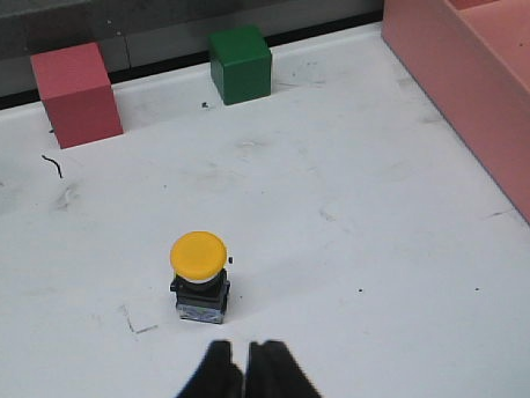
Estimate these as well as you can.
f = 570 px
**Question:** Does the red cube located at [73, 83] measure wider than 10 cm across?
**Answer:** no

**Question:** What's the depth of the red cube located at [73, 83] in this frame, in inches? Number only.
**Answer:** 18.9

